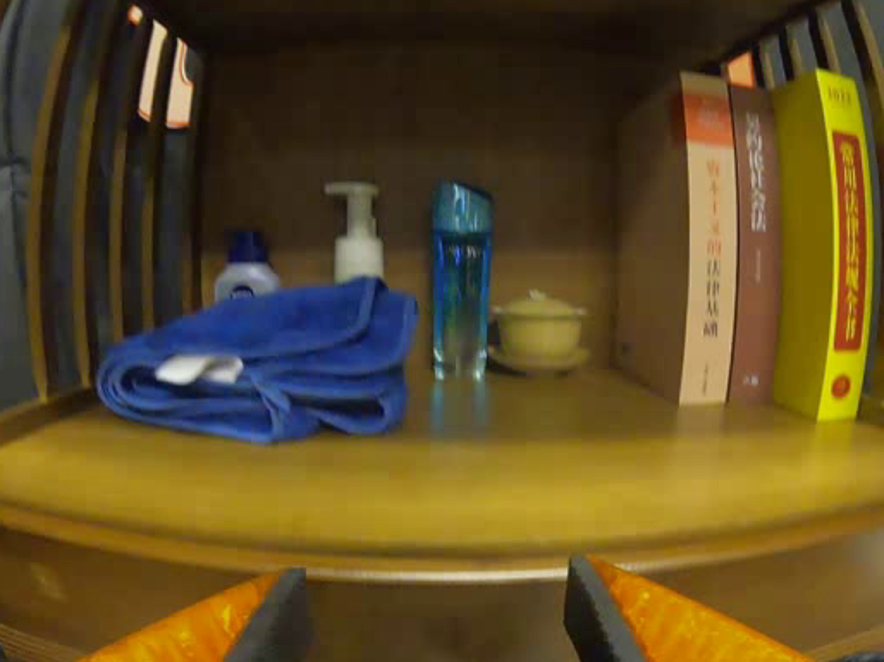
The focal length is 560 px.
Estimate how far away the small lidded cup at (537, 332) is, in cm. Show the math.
Physical size ~ 7.8 cm
Opposite edges: (492, 332), (582, 332)
Apparent size = 582 - 492 = 90 px
Distance from the camera = focal length * physical size / apparent size = 560 * 7.8 / 90 = 48.5 cm
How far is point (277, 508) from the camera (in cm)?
22.4
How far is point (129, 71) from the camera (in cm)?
36.1
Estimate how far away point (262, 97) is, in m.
0.52
